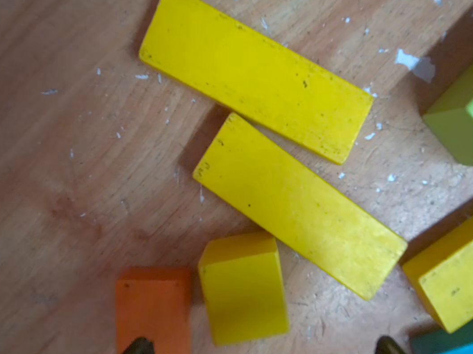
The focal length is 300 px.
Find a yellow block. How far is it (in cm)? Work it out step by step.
Pixel: (244, 169)
Endpoints: (212, 143), (389, 271)
Size in the image = sqrt((389 - 212)**2 + (271 - 143)**2) = 218 px
Actual size ~ 9.0 cm
Depth = focal length * actual size / size in the image = 300 * 9.0 / 218 = 12.4 cm
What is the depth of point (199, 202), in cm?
13.6
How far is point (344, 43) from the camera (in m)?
0.13
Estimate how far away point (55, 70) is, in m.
0.13
